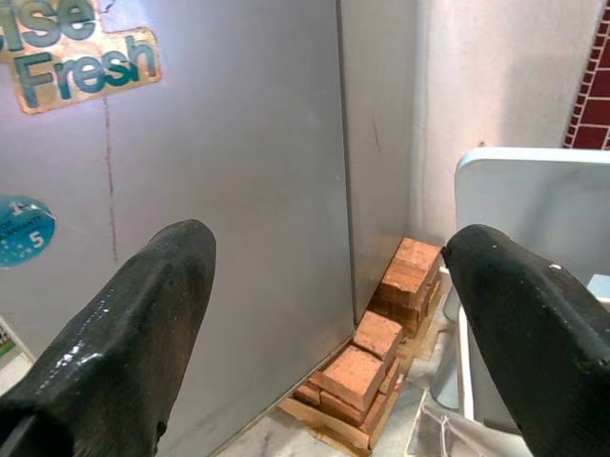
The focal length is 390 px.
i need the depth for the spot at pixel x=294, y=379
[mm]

Looks like 673 millimeters.

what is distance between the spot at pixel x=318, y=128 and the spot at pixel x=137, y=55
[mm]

About 245 millimeters.

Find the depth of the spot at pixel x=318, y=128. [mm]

That's 517 millimeters.

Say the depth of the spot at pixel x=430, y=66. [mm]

823 millimeters from the camera.

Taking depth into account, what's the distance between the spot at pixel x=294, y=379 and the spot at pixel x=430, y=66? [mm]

They're about 689 millimeters apart.

